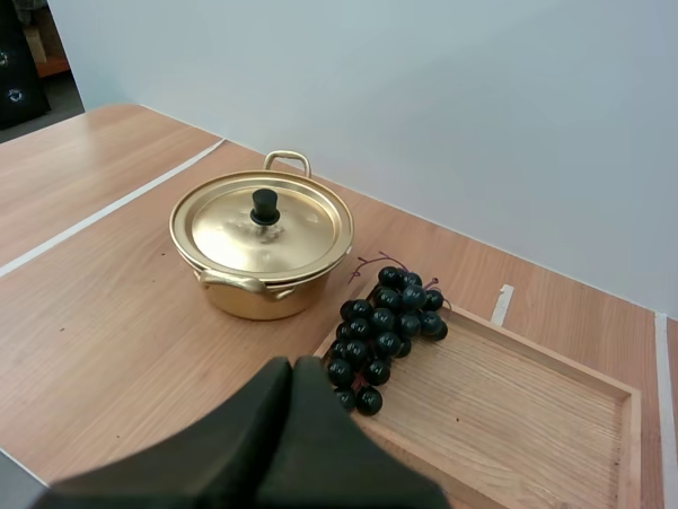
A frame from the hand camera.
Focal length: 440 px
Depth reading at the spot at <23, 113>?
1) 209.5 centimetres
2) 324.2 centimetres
1) 209.5 centimetres
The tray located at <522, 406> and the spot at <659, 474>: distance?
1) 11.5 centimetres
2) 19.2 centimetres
1) 11.5 centimetres
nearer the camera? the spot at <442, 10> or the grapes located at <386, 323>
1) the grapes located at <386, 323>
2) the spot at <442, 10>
1) the grapes located at <386, 323>
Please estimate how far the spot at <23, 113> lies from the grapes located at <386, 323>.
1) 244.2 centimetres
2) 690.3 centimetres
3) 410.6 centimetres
1) 244.2 centimetres
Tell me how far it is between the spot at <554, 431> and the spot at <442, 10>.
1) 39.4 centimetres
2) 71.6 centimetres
1) 39.4 centimetres
